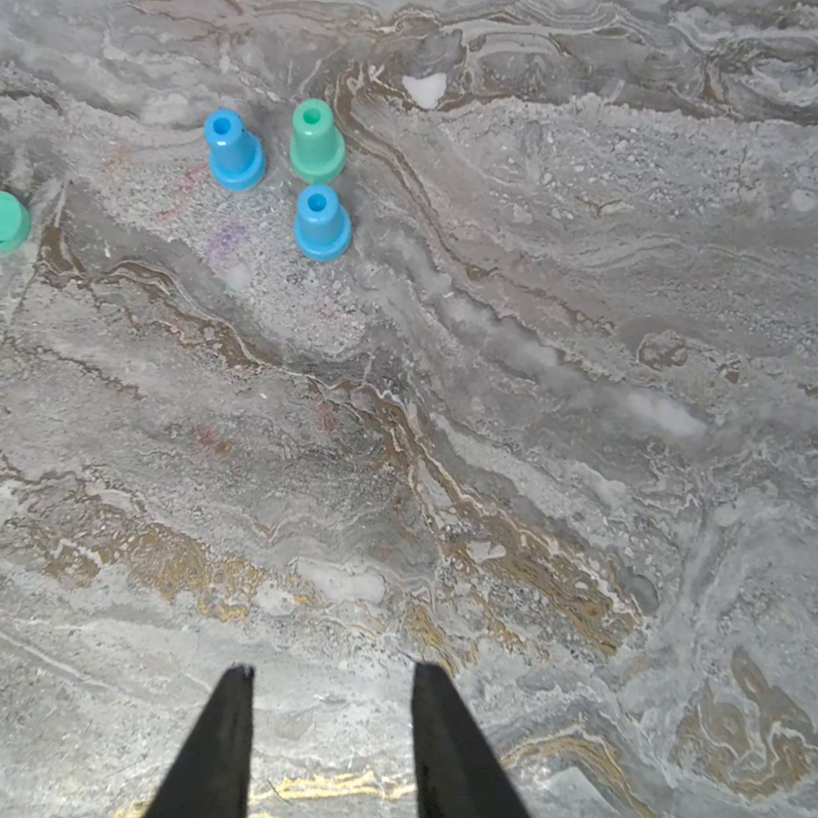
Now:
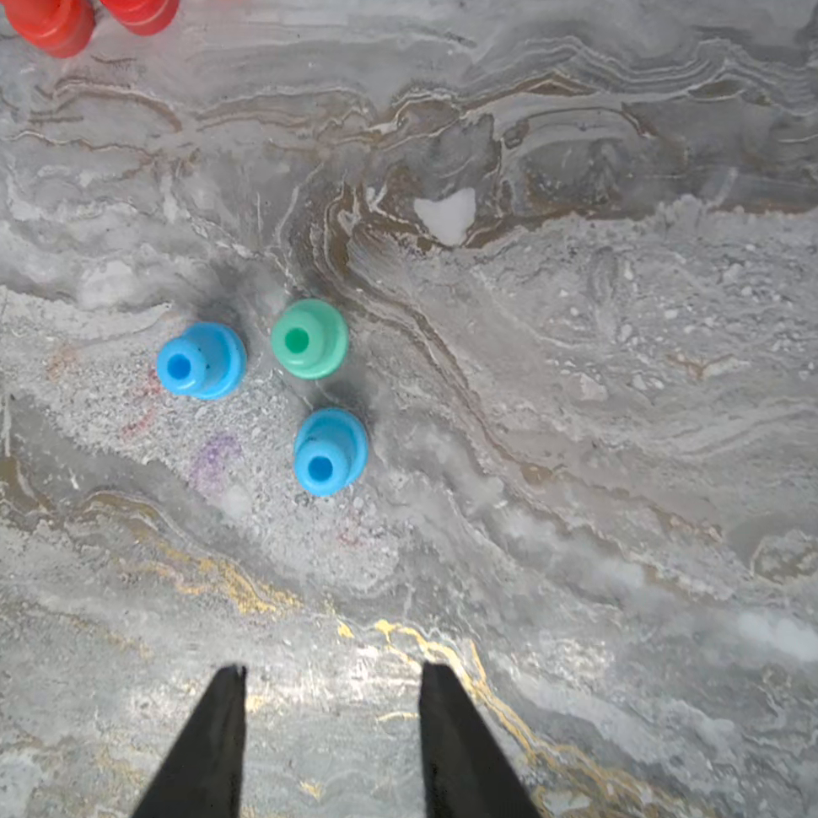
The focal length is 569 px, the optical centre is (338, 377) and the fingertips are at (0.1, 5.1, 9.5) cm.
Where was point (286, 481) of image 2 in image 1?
[281, 264]
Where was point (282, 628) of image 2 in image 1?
[261, 383]
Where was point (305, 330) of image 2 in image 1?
[315, 134]
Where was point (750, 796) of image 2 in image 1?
[639, 551]
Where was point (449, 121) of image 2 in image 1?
[431, 31]
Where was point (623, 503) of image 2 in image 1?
[541, 300]
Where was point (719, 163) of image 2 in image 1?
[612, 76]
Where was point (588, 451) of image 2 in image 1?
[516, 259]
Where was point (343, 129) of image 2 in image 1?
[358, 27]
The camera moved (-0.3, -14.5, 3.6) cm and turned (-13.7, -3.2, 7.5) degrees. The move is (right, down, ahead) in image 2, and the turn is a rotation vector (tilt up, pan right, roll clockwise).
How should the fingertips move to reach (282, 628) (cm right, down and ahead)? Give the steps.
Match in image 1: (261, 383)
Lens distortion: small
Corrected for the turn = (261, 383) rotated by (13.7, 3.2, -7.5) degrees = (284, 254)
Parallax in y = 254 - 628 = -374 px
Pixels from centre = 254 - 377 = -123 px
Depth = (focal length * move down - pixels from centre * move ahead) / parallax = (569 * (-14.5) - (-123) * 3.6) / (-374) = (-8250.5 - (-442.8)) / (-374) = -7807.7 / (-374) = 20.9 cm
Right of the camera: about -2.0 cm
Down from the camera: about 8.6 cm
Offset = (right, down, depth) - fingertips = (-2.0, 8.6, 20.9) - (0.1, 5.1, 9.5) = (-2.1, 3.5, 11.4) cm
If I closed now, would that point be between the fingertips? no
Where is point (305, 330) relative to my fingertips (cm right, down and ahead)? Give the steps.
Match in image 1: (315, 134)
Lens distortion: small
Corrected for the turn = (315, 134) rotated by (13.7, 3.2, -7.5) degrees = (300, -44)
Parallax in y = -44 - 330 = -374 px
Pixels from centre = -44 - 377 = -421 px
Depth = (focal length * move down - pixels from centre * move ahead) / parallax = (569 * (-14.5) - (-421) * 3.6) / (-374) = (-8250.5 - (-1515.6)) / (-374) = -6734.9 / (-374) = 18.0 cm
Right of the camera = (x - centre x) * depth / focal length = (305 - 338) * 18.0 / 569 = -1.0 cm
Down from the camera = (y - centre y) * depth / focal length = (330 - 377) * 18.0 / 569 = -1.5 cm
Offset = (right, down, depth) - fingertips = (-1.0, -1.5, 18.0) - (0.1, 5.1, 9.5) = (-1.1, -6.6, 8.5) cm
If I closed now, would that point be between the fingertips? no
